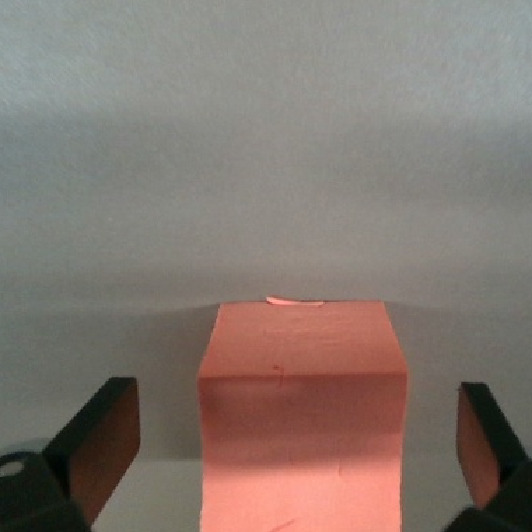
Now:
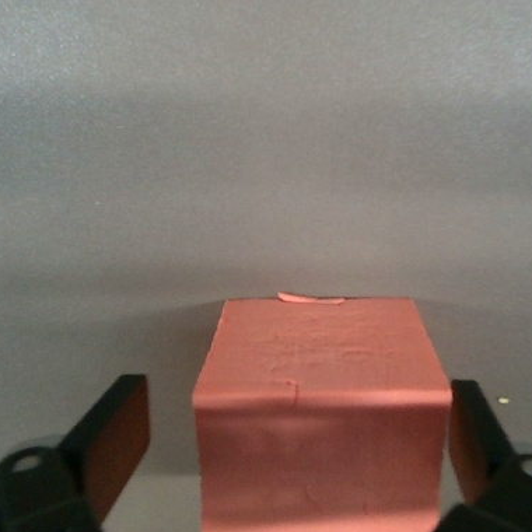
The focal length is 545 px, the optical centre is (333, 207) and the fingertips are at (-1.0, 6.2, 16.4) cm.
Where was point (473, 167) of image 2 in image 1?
[434, 188]
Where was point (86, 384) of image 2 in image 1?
[88, 379]
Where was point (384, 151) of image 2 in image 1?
[357, 175]
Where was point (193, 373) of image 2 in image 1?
[194, 364]
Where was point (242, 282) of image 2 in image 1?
[236, 287]
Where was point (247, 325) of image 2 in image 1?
[240, 323]
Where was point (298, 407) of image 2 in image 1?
[282, 387]
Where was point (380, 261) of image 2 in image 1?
[355, 269]
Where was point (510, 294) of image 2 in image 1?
[467, 297]
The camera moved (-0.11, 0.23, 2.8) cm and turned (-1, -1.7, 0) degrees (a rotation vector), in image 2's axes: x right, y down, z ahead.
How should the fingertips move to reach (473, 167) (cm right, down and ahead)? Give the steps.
Same point in image 1: (434, 188)
Lens distortion: small
With the camera's turn undone = (434, 188) rotated by (1, 1.7, 0) degrees = (451, 178)
Disparity in x = 451 - 473 = -22 px
Pixels from centre = 451 - 333 = 118 px
Depth = (focal length × move right - pixels from centre × move ahead) / disparity = (545 × (-0.11) - 118 × 2.8) / (-22) = (-59.95 - 330.4) / (-22) = -390.35 / (-22) = 17.7 cm
Right of the camera = (x - centre x) × depth / focal length = (473 - 333) × 17.7 / 545 = 4.5 cm
Down from the camera = (y - centre y) × depth / focal length = (167 - 207) × 17.7 / 545 = -1.3 cm
From the fingertips = (right, down, depth) - fingertips = (4.5, -1.3, 17.7) - (-1.0, 6.2, 16.4) = (5.5, -7.5, 1.3) cm
Would the fingertips close on that exact spot? no
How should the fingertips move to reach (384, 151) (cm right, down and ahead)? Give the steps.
Same point in image 1: (357, 175)
Lens distortion: small
With the camera's turn undone = (357, 175) rotated by (1, 1.7, 0) degrees = (373, 165)
Disparity in y = 165 - 151 = 14 px
Pixels from centre = 165 - 207 = -42 px
Depth = (focal length × move down - pixels from centre × move ahead) / disparity = (545 × 0.23 - (-42) × 2.8) / 14 = (125.35 - (-117.6)) / 14 = 242.95 / 14 = 17.4 cm
Right of the camera = (x - centre x) × depth / focal length = (384 - 333) × 17.4 / 545 = 1.6 cm
Down from the camera = (y - centre y) × depth / focal length = (151 - 207) × 17.4 / 545 = -1.8 cm
From the fingertips = (right, down, depth) - fingertips = (1.6, -1.8, 17.4) - (-1.0, 6.2, 16.4) = (2.6, -8.0, 1.0) cm
Would the fingertips close on that exact spot? no
